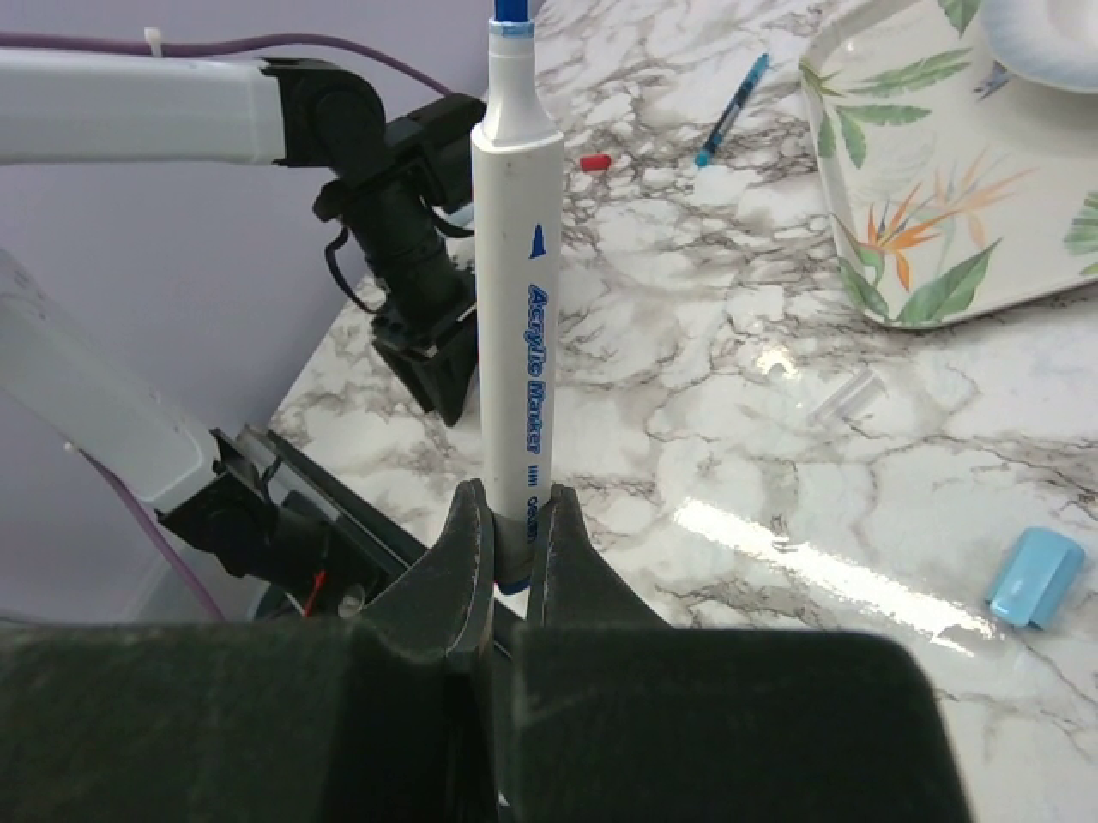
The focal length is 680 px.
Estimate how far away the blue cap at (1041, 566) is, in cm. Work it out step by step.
Physical size: about 4.4 cm
Endpoints: (1011, 623), (1060, 534)
Size in the image = sqrt((1060 - 1011)^2 + (623 - 534)^2) = 102 px
Distance from the camera = focal length * physical size / size in the image = 680 * 4.4 / 102 = 29.3 cm
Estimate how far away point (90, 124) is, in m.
0.357
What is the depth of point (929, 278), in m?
0.382
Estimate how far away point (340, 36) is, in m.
0.773
